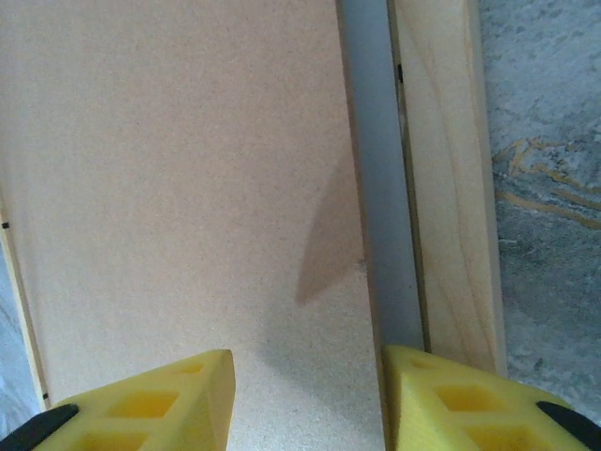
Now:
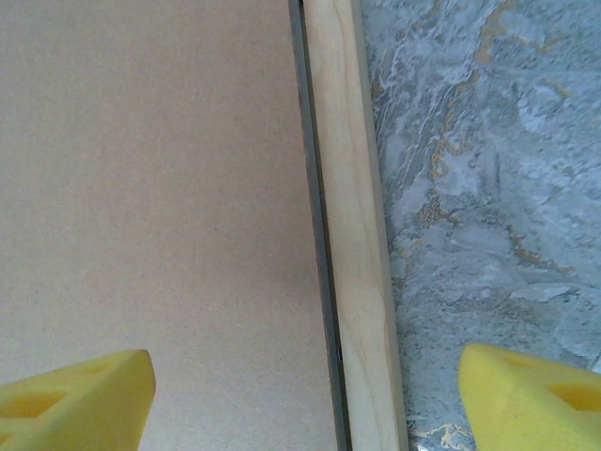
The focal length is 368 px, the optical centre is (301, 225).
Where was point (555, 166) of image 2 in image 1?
out of view
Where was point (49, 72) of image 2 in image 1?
out of view
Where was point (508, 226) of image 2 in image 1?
out of view
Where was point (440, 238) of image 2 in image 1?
out of view
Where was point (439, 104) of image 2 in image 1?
out of view
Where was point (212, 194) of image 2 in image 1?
out of view
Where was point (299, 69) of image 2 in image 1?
out of view
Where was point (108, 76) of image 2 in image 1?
out of view
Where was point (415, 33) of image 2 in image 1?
out of view
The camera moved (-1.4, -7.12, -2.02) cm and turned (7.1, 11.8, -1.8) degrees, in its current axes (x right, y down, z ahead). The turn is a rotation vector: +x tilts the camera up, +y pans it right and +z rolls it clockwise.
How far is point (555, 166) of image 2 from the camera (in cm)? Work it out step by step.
Same point in image 1: out of view, so can't triangulate
Depth by eye ≈ 10.1 cm
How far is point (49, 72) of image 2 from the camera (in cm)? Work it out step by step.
Same point in image 1: out of view, so can't triangulate
Depth by eye ≈ 16.6 cm
